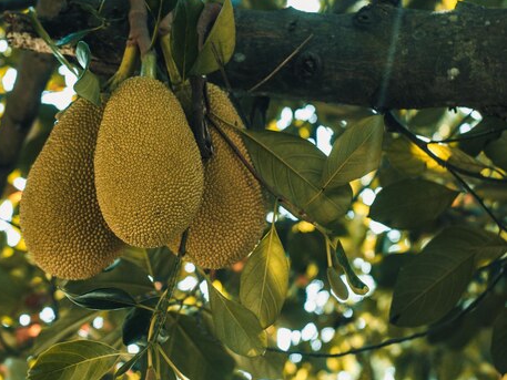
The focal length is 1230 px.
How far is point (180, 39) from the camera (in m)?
2.027
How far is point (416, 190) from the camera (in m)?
2.516
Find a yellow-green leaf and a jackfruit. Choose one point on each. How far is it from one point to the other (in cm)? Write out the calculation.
Yellow-green leaf: at (265, 279), depth ≈ 200.1 cm
Jackfruit: at (225, 196), depth ≈ 199.5 cm
Difference across the image ≈ 15.1 cm
Depth difference = 200.1 - 199.5 = 0.6 cm
Straight-line distance = √(difference across the image² + depth difference²) = √(15.1² + 0.6²) = 15.1 cm
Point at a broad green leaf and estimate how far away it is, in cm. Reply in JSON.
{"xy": [296, 173], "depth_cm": 203.6}
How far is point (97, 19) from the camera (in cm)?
221.1
